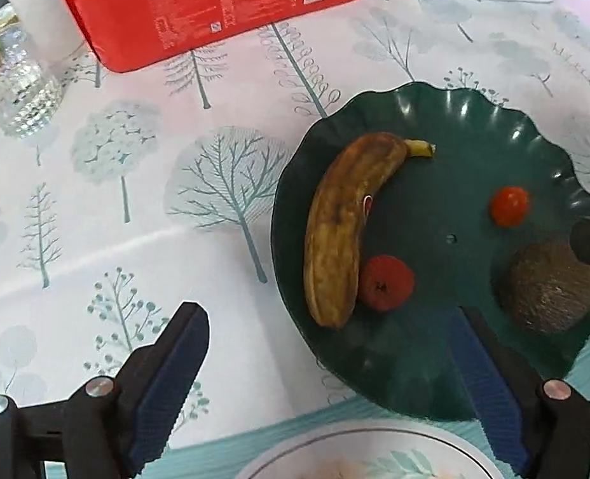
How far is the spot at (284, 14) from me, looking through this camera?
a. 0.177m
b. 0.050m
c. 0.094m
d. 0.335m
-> d
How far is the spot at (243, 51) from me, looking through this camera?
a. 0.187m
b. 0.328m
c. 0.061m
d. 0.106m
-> b
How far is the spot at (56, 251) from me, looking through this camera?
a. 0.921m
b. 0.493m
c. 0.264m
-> c
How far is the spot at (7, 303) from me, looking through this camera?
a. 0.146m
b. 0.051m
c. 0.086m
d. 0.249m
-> d
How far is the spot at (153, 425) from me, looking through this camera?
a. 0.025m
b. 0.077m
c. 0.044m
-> b
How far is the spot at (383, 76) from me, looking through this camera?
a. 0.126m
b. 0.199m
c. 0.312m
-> c
